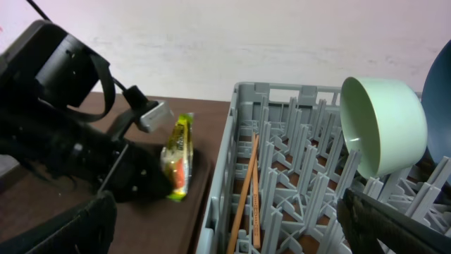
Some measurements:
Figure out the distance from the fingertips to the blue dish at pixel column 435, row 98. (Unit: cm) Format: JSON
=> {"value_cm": 35.1}
